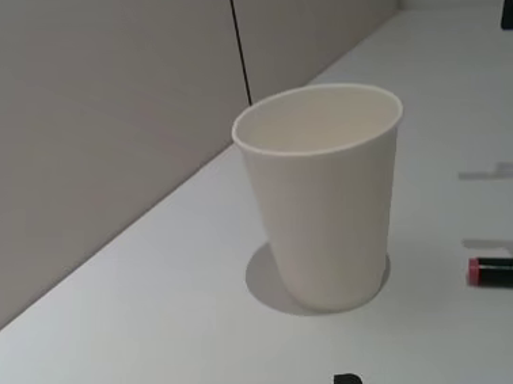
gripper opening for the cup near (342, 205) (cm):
7
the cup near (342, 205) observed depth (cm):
27
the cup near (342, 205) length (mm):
131
